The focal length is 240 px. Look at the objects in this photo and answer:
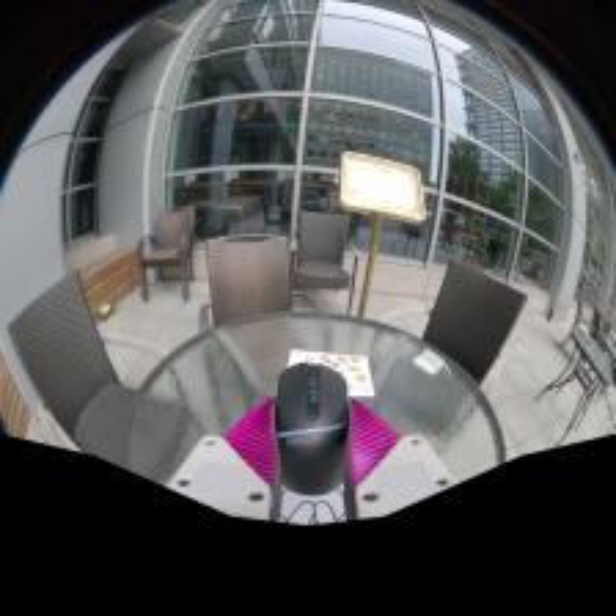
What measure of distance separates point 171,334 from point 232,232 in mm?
1630

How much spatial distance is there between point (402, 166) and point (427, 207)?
202.5 centimetres

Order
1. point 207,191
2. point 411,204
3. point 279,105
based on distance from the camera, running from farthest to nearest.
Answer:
point 207,191 → point 279,105 → point 411,204

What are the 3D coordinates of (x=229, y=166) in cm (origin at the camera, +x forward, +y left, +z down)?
(247.3, 96.8, -172.9)

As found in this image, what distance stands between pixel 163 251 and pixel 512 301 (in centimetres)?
321.5

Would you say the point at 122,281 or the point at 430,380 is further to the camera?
the point at 122,281

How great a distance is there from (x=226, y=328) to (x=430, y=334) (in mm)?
1083

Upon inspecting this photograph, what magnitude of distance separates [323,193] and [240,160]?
1.10 metres

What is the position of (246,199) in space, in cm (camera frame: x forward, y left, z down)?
(271.5, 77.5, -134.1)

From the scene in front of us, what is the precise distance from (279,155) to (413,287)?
7.854ft

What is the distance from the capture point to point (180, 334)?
1.87m

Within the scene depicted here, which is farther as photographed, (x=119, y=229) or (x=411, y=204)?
(x=119, y=229)

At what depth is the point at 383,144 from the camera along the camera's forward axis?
2287 mm

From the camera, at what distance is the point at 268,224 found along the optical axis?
2.85 m

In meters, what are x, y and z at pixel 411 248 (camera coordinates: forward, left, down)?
(3.015, -1.400, -0.797)

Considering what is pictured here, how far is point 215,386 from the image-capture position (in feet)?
1.71

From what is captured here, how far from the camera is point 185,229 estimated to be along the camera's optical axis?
2.59m

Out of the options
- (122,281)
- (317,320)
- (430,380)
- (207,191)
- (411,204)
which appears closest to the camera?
(430,380)

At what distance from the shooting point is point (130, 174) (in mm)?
2032

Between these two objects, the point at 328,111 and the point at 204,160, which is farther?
the point at 204,160

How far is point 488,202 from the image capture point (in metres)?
2.44

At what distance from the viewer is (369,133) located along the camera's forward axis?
7.312 feet

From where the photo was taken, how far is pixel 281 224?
2.84m
